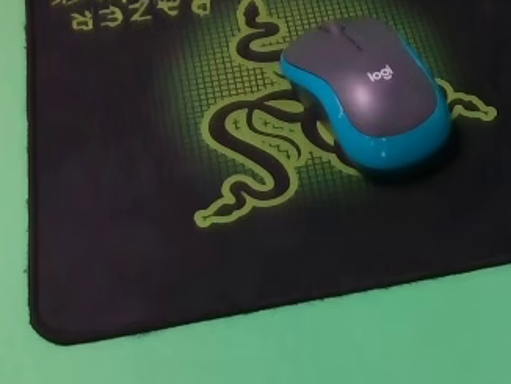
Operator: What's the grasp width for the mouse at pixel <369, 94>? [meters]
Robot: About 0.052 m
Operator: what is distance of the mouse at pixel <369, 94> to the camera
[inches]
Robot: About 16.4 in
